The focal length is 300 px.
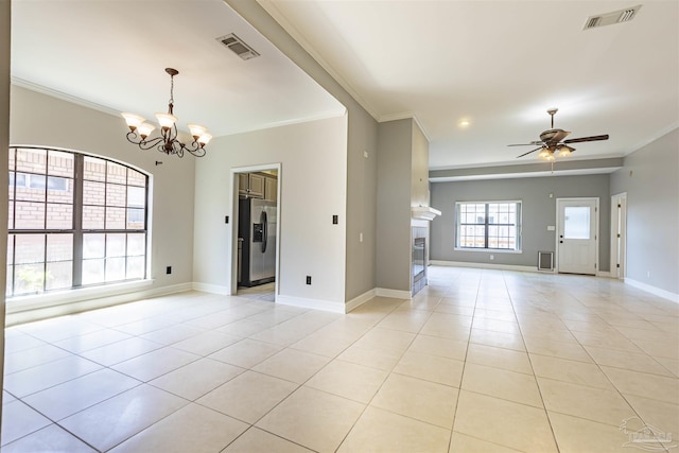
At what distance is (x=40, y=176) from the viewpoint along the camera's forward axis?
3770 millimetres

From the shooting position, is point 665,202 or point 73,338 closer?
point 73,338

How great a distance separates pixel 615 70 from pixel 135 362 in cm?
580

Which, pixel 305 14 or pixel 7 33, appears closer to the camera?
pixel 7 33

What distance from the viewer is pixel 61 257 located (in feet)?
13.0

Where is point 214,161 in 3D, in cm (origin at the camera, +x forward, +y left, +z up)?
(530, 221, 114)

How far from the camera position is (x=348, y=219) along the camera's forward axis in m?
4.14

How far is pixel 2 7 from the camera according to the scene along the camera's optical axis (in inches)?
40.1

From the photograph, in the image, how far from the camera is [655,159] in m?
5.71

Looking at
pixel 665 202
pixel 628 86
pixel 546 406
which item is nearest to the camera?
pixel 546 406

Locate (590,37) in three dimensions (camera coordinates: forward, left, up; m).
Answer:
(2.89, -2.42, 1.82)

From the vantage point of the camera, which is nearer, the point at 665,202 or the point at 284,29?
the point at 284,29

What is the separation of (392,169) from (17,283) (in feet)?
17.0

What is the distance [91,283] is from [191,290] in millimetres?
1462

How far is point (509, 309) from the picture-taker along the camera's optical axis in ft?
14.4

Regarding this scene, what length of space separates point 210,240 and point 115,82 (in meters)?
2.65

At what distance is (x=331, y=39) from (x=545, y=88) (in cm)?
295

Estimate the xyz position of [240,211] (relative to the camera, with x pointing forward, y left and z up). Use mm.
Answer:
(5789, 1915, 287)

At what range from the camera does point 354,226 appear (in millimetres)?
4348

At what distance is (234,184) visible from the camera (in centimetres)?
512

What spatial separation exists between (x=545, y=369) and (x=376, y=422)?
1648mm

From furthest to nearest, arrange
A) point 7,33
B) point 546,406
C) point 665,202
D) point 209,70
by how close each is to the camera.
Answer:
1. point 665,202
2. point 209,70
3. point 546,406
4. point 7,33

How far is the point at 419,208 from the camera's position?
497 centimetres
